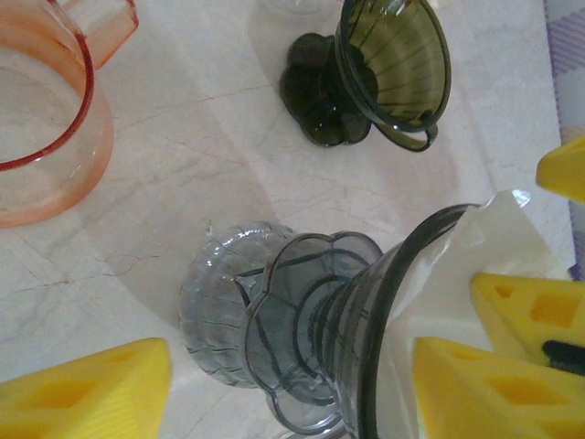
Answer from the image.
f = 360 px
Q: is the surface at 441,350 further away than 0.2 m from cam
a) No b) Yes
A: a
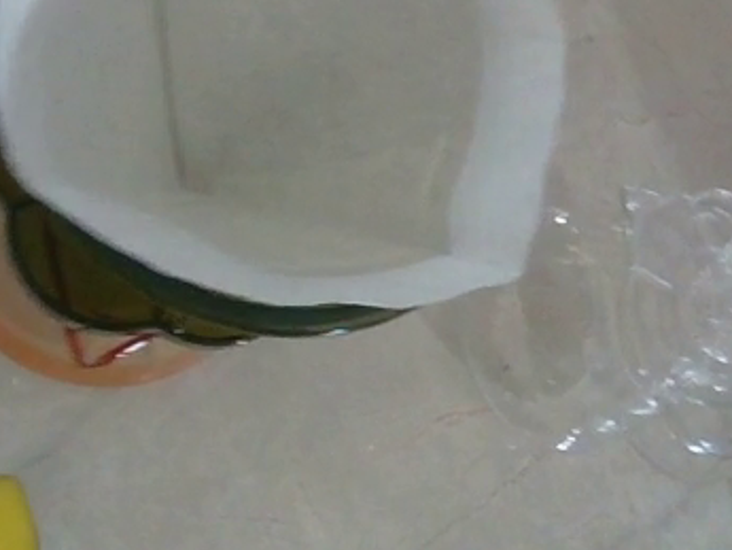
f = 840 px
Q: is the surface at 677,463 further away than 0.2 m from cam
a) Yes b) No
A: a
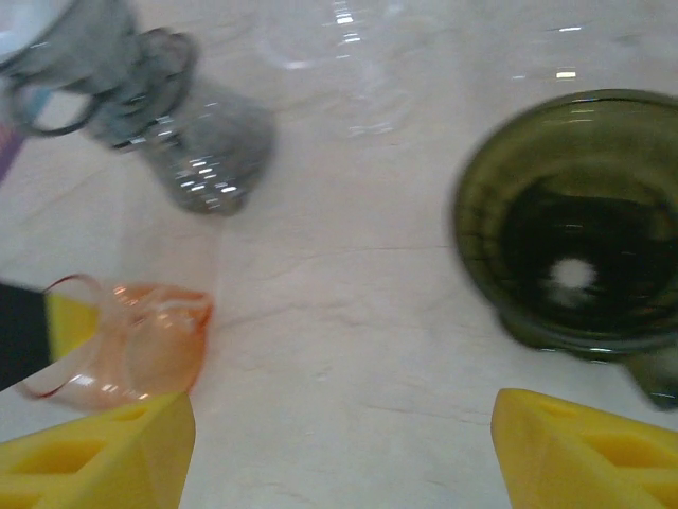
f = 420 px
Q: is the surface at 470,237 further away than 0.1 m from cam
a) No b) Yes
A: b
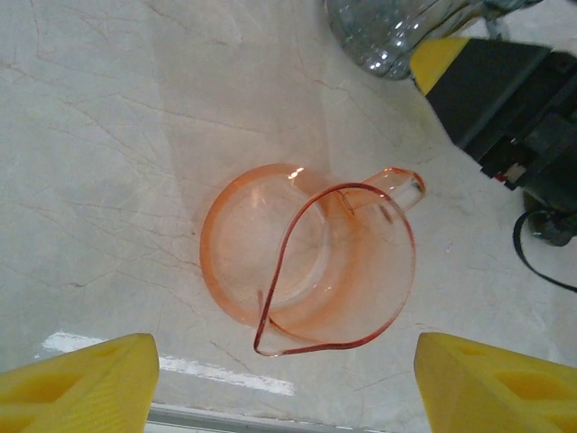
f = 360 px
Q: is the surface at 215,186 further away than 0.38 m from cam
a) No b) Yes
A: a
